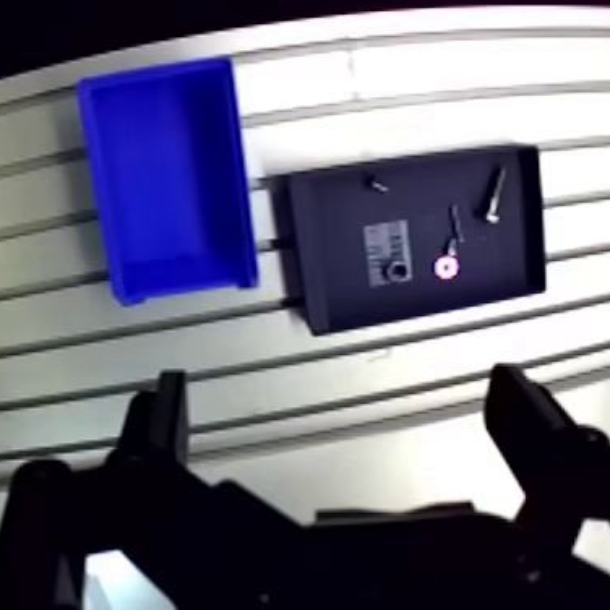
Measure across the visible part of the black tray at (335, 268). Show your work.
Real span ≈ 13.1 cm
Edges: (402, 158), (424, 316)
Span in pixels = √((424 − 402)² + (316 − 158)²) = 160 px
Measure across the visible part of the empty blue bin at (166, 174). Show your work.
Real span ≈ 10.4 cm
Edges: (95, 194), (249, 169)
Span in pixels = √((249 − 95)² + (194 − 169)²) = 156 px
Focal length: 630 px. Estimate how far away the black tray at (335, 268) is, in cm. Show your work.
Depth = focal length × real span / span in pixels = 630 × 13.1 / 160 = 51.6 cm
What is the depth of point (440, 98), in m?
0.468
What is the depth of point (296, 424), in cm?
54.3
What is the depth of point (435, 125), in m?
0.468
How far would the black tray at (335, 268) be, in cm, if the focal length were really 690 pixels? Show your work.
Depth = focal length × real span / span in pixels = 690 × 13.1 / 160 = 56.5 cm
